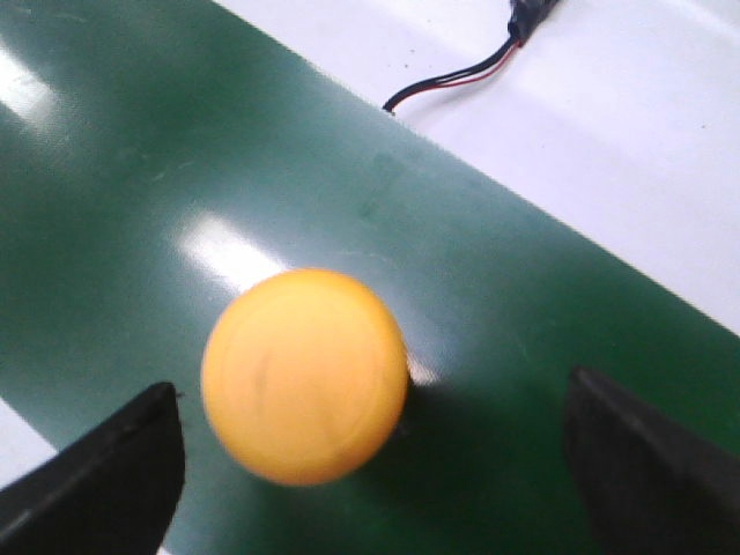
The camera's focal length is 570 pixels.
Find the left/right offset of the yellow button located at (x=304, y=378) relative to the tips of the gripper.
left: 1.4 cm
